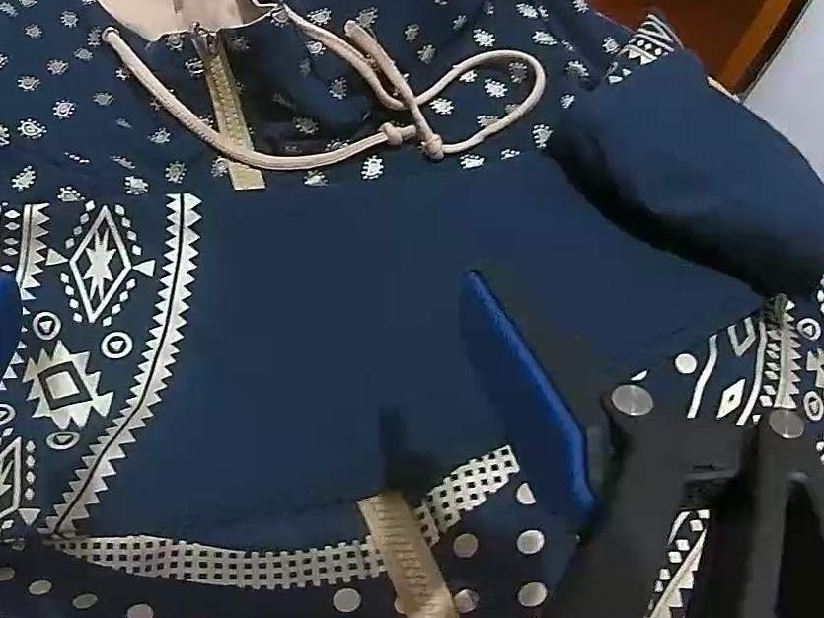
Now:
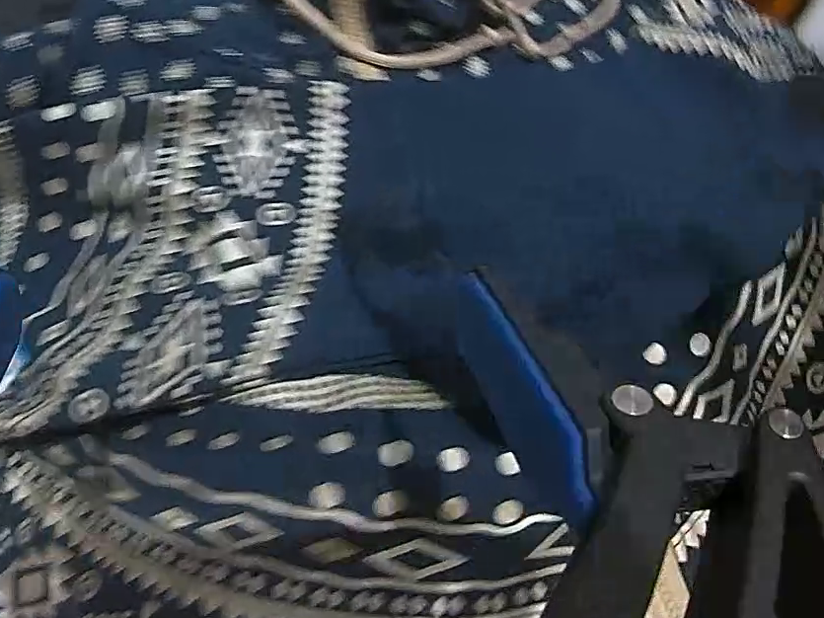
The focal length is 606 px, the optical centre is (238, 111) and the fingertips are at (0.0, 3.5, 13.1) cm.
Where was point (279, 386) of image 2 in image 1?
[95, 541]
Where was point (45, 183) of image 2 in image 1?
out of view
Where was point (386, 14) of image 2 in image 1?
[267, 108]
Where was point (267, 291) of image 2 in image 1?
[96, 436]
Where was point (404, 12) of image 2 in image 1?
[283, 107]
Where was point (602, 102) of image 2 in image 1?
[511, 213]
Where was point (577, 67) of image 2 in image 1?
[488, 166]
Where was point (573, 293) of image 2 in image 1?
[441, 436]
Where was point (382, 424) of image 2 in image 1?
[191, 601]
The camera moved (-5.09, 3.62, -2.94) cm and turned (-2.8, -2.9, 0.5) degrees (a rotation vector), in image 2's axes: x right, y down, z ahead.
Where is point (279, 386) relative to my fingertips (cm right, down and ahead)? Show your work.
Match in image 1: (95, 541)
Lens distortion: too large to triangulate
Estimated depth ≈ 19.3 cm
Right of the camera ≈ 1.4 cm
Down from the camera ≈ 9.5 cm
From the fingertips = (right, down, depth) - fingertips = (1.4, 9.5, 19.3) - (0.0, 3.5, 13.1) = (1.4, 6.0, 6.2) cm
Would closing now pinch that exact spot? no
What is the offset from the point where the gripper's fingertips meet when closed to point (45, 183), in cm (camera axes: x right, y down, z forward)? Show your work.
Match in image 1: out of view, so can't triangulate
Estimated depth ≈ 26.6 cm
Right of the camera ≈ -8.8 cm
Down from the camera ≈ 3.3 cm
From the fingertips = (right, down, depth) - fingertips = (-8.8, 3.3, 26.6) - (0.0, 3.5, 13.1) = (-8.8, -0.2, 13.5) cm
Would closing now pinch that exact spot? no
